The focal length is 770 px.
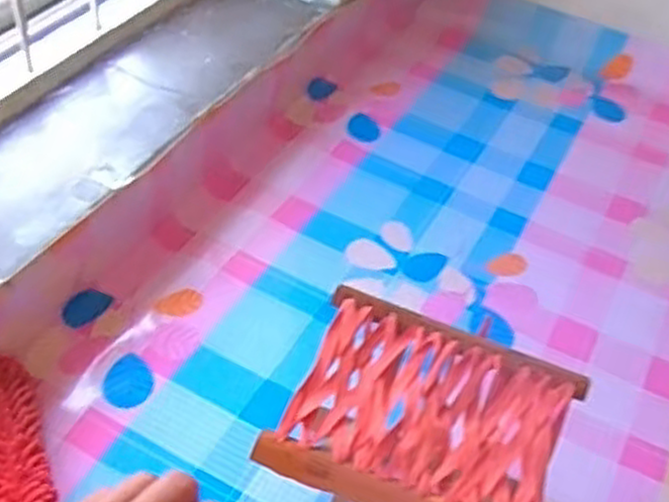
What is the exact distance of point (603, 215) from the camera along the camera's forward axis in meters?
1.35

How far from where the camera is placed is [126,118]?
1180 millimetres

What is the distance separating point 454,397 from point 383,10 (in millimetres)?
1140

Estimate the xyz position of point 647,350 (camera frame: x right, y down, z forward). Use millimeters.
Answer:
(466, 150, 1154)

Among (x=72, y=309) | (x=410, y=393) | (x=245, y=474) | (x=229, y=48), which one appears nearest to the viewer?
(x=410, y=393)

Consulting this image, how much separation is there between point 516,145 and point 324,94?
38.1cm

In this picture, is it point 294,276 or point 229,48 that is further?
point 229,48

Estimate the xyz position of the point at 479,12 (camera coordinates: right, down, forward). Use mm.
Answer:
(314, -515, 1730)

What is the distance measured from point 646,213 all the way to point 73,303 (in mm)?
956

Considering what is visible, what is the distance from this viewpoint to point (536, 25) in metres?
1.74

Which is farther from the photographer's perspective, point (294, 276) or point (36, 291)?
point (294, 276)

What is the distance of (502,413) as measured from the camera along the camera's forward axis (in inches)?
30.06

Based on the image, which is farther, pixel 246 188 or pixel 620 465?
pixel 246 188

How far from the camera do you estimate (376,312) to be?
827 mm

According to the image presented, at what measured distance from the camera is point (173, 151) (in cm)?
116.2

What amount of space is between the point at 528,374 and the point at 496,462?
111 mm

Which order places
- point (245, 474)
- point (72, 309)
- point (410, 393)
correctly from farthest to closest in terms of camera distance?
1. point (72, 309)
2. point (245, 474)
3. point (410, 393)

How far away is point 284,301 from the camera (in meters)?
1.16

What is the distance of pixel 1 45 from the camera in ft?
3.81

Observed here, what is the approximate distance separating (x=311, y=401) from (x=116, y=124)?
61.3 centimetres

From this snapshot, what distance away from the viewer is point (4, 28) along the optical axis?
119.6 centimetres

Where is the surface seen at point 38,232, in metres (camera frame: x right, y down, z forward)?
(-0.389, -0.023, 1.005)

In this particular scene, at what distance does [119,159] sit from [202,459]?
45.2 cm
